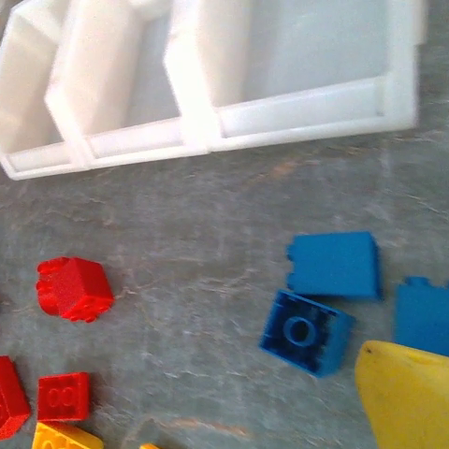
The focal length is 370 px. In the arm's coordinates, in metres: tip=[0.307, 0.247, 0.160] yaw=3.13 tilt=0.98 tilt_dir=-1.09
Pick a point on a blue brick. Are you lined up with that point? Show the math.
Blue brick: pixel (308, 332)
Going straight down, the gripper lands at: (297, 361)
Error right in the picture ≈ 0.005 m
Error up in the picture ≈ 0.013 m
Picture right, in the arm's axes = (cos(yaw), sin(yaw)) = (cos(3.13), sin(3.13)) = (-1.000, 0.012)
Picture up, in the arm's axes = (-sin(yaw), cos(yaw)) = (-0.012, -1.000)
Move = error right × picture right + error up × picture up = 0.005 × (-1.000, 0.012) + 0.013 × (-0.012, -1.000) = (-0.005, -0.013) m
New position = tip + move = (0.307, 0.247) + (-0.005, -0.013) = (0.302, 0.234) m
Distance to move = √((-0.005)² + (-0.013)²) = 0.014 m
Lined up (within 0.02 m)? 0.014 < 0.02, so yes
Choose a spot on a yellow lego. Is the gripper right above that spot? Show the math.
Yellow lego: pixel (50, 435)
Going straight down, the gripper lands at: (297, 361)
Error right in the picture ≈ -0.195 m
Error up in the picture ≈ -0.051 m
Picture right, in the arm's axes = (cos(yaw), sin(yaw)) = (cos(3.13), sin(3.13)) = (-1.000, 0.012)
Picture up, in the arm's axes = (-sin(yaw), cos(yaw)) = (-0.012, -1.000)
Move = error right × picture right + error up × picture up = -0.195 × (-1.000, 0.012) + (-0.051) × (-0.012, -1.000) = (0.196, 0.049) m
New position = tip + move = (0.307, 0.247) + (0.196, 0.049) = (0.503, 0.296) m
Distance to move = √(0.196² + 0.049²) = 0.202 m
Lined up (within 0.02 m)? 0.202 ≥ 0.02, so no
